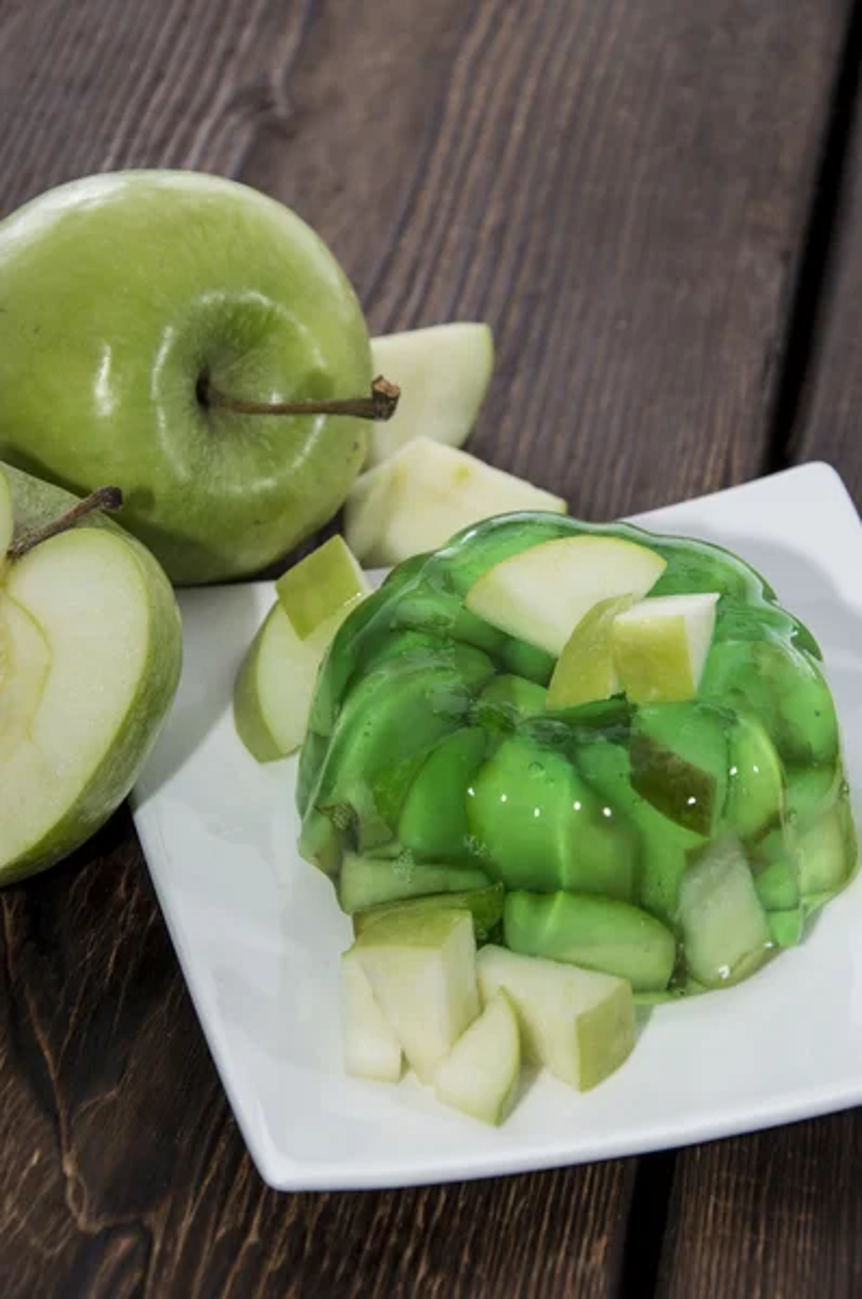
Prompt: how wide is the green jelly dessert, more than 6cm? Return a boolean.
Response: True

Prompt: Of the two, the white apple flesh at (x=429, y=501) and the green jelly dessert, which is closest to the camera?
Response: Should be the green jelly dessert.

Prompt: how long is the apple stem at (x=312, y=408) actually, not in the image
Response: Around 3.7cm long.

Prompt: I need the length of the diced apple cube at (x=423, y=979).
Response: I'd guess 2.8cm.

